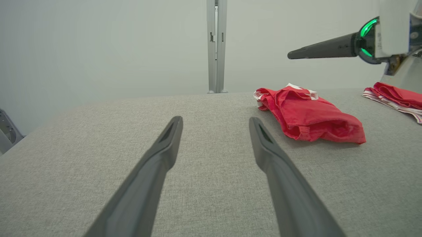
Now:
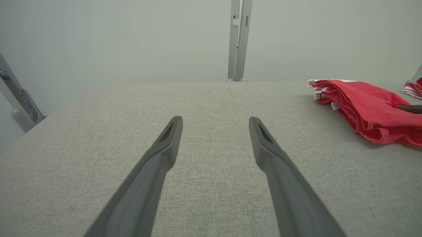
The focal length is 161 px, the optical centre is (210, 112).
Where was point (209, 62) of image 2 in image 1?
[190, 75]
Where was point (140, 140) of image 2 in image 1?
[115, 154]
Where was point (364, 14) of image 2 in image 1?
[328, 27]
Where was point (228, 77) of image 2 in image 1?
[210, 89]
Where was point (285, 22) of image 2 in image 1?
[258, 36]
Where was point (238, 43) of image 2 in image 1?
[216, 57]
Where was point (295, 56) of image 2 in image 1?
[269, 67]
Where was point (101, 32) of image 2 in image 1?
[82, 50]
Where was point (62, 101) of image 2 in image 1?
[42, 119]
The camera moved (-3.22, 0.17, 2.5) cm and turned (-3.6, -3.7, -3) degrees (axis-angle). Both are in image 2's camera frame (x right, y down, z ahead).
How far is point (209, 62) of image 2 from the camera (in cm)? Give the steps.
In image 1: (190, 75)
Lens distortion: small
Without the rotation = (190, 75) rotated by (3.6, 3.7, 3) degrees = (202, 64)
Disparity in x = 202 - 209 = -7 px, too small to triangulate
Estimated depth ≈ 72.3 cm
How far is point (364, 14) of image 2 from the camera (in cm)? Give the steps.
In image 1: (328, 27)
Lens distortion: too large to triangulate
Estimated depth ≈ 62.1 cm
